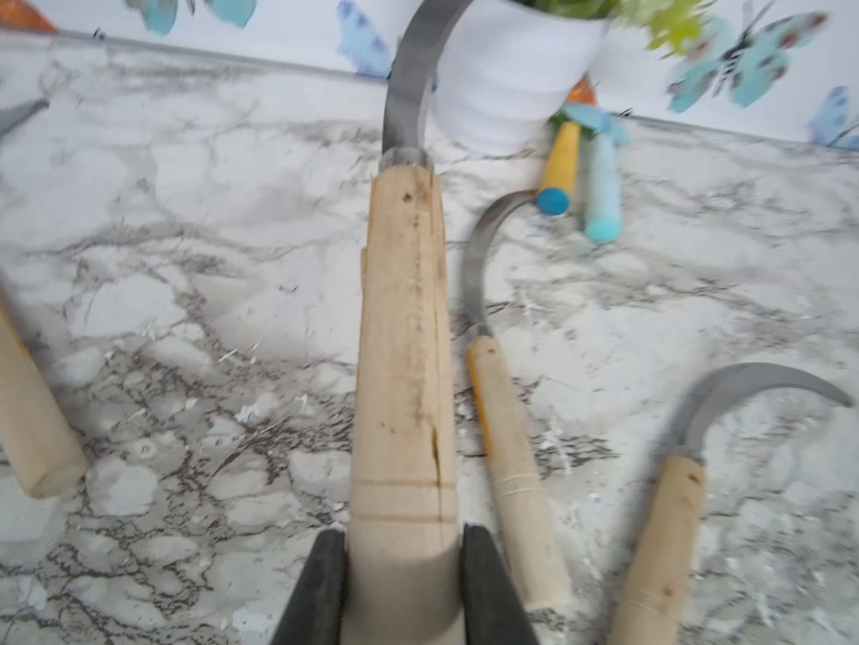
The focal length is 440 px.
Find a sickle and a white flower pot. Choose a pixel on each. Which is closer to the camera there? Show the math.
Sickle: pixel (401, 344), depth: about 9.3 cm
White flower pot: pixel (512, 82), depth: about 30.6 cm
Compare the depths: 9.3 < 30.6
Answer: sickle
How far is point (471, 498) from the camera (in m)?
0.23
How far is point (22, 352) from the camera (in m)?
0.21
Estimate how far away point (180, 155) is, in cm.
32.5
